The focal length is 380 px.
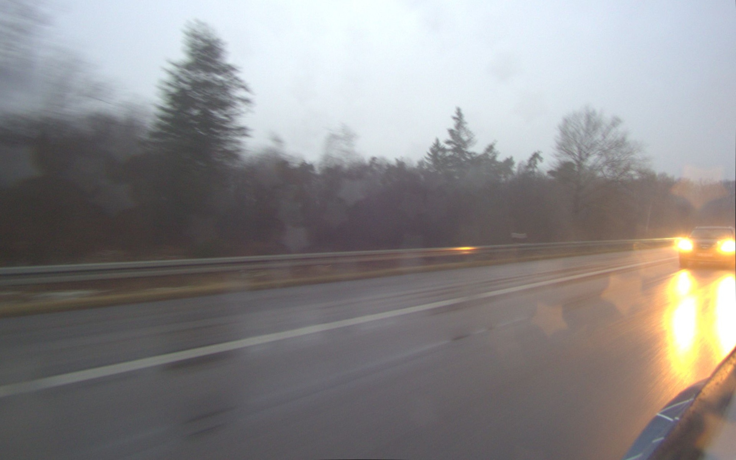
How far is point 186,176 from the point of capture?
4911 centimetres

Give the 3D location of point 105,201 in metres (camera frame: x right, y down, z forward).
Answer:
(-17.10, -1.54, 25.24)

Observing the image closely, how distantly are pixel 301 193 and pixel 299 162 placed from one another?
3.54m

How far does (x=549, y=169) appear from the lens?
170 feet

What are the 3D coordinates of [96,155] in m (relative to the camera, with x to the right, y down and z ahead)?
(-18.58, -4.70, 26.55)

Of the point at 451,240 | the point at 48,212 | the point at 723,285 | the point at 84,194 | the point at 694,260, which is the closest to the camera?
the point at 723,285

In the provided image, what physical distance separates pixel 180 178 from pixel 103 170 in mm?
35092

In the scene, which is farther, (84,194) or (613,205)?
(613,205)

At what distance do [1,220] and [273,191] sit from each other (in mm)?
25328

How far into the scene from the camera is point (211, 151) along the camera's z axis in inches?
1945

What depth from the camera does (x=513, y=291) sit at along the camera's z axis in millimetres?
8912

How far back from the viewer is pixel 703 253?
1592 cm

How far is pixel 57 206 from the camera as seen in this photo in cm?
2189

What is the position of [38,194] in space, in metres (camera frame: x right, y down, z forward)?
(-18.22, -1.65, 21.34)

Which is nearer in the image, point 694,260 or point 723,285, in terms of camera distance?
point 723,285

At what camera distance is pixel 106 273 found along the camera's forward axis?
757 cm

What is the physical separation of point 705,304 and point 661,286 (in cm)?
243

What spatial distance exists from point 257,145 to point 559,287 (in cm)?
6129

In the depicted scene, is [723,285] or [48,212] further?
[48,212]

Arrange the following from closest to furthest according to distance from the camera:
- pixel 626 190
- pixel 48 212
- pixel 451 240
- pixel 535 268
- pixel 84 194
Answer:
1. pixel 535 268
2. pixel 48 212
3. pixel 84 194
4. pixel 451 240
5. pixel 626 190

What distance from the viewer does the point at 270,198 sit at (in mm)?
46864

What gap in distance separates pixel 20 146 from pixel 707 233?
34391 millimetres

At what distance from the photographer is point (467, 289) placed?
9.24 meters
